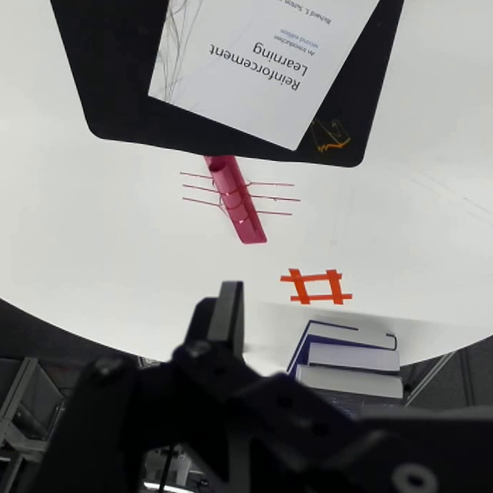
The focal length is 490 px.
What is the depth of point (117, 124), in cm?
66.0
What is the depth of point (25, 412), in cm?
346.2
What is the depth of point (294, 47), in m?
0.503
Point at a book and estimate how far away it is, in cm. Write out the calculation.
Pixel: (331, 379)
Edge pixels: (296, 374), (402, 388)
Span in the image = √((402 - 296)² + (388 - 374)²) = 107 px
Real span ≈ 21.4 cm
Depth = focal length × real span / span in the image = 490 × 21.4 / 107 = 98.0 cm
